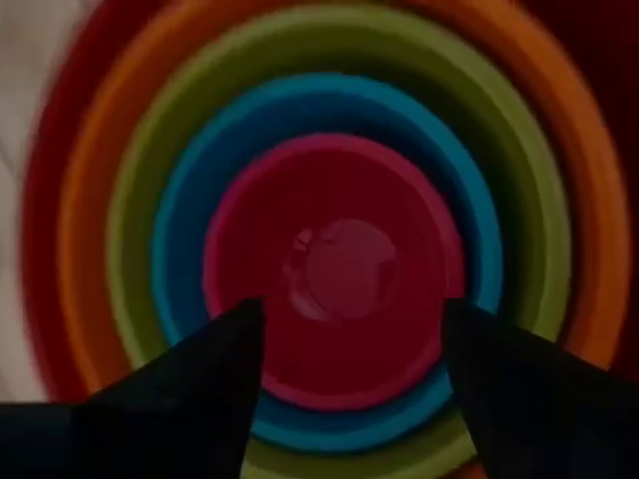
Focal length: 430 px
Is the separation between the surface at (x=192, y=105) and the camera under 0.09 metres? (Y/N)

N

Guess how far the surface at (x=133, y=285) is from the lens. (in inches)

I'd estimate 7.7 inches.

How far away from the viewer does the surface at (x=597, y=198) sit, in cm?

12.0 centimetres from the camera.

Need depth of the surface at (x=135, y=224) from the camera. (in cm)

About 19.4 centimetres from the camera.

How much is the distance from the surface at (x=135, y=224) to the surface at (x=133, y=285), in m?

I'd say 0.028 metres.

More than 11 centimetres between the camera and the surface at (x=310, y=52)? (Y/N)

Y

